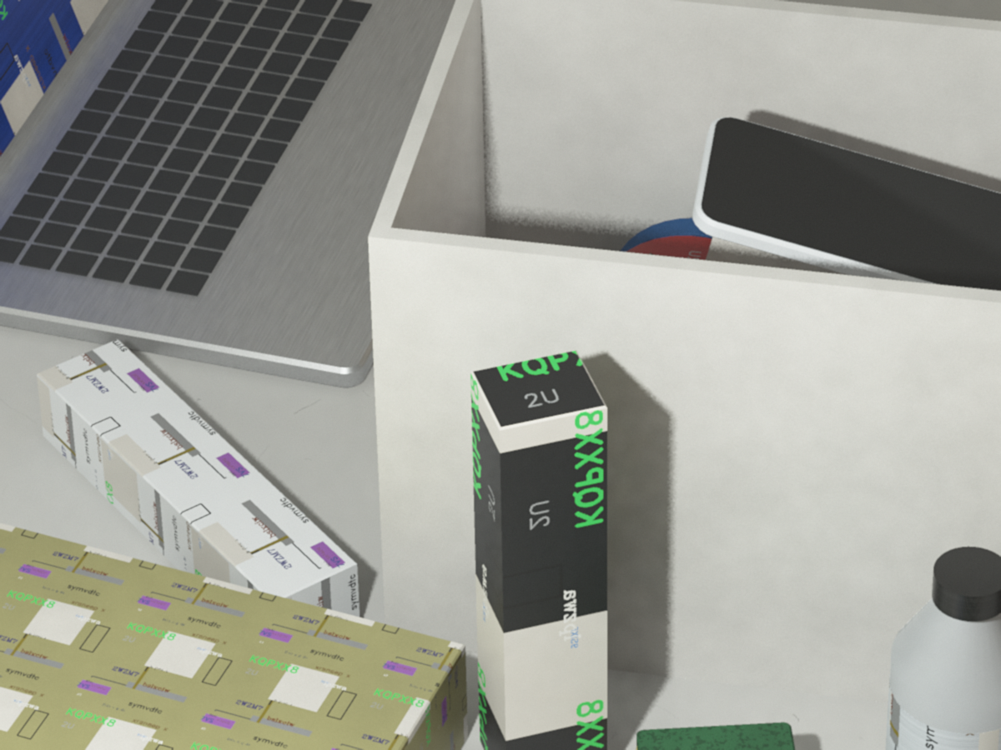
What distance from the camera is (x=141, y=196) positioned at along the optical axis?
207.9 cm

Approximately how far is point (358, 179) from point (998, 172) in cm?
37.2

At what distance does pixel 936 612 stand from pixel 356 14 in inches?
26.21

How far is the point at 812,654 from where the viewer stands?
1.792 m

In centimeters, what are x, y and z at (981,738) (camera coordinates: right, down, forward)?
(19.0, 14.4, 166.0)

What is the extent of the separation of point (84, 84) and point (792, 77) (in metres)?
0.463

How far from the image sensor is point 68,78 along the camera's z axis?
2160 millimetres

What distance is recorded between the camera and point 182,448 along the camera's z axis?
188.2 cm

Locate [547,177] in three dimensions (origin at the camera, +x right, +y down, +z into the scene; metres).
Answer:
(0.021, -0.089, 1.904)

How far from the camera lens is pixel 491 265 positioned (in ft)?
5.564

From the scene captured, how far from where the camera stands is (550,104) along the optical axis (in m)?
1.879

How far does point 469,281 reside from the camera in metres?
1.703

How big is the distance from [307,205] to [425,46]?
0.493ft

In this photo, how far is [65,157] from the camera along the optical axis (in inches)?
82.88

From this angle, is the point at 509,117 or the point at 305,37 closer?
the point at 509,117

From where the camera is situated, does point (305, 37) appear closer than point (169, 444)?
No

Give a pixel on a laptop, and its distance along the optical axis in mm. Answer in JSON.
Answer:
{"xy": [205, 172], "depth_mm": 2092}

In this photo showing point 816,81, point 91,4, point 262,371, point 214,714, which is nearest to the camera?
point 214,714
